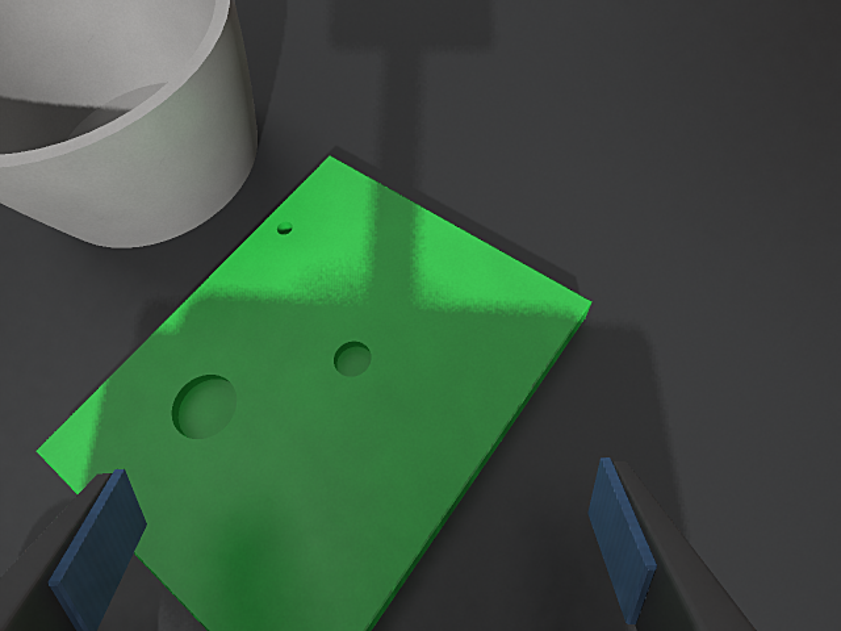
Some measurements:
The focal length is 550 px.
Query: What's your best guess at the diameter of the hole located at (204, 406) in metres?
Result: 0.019 m
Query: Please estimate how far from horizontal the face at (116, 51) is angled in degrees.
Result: 76 degrees
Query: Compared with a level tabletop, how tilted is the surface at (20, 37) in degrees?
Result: 79 degrees
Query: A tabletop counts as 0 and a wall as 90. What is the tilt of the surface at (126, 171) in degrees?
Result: 80 degrees
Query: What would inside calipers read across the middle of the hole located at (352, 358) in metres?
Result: 0.011 m
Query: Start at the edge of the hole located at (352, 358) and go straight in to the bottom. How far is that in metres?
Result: 0.004 m
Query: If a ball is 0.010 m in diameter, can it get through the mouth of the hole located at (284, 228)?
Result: No
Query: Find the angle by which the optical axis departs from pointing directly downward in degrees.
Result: 26 degrees
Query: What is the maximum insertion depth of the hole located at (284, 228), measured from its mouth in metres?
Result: 0.005 m
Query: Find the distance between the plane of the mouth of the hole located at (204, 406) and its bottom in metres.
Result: 0.004 m
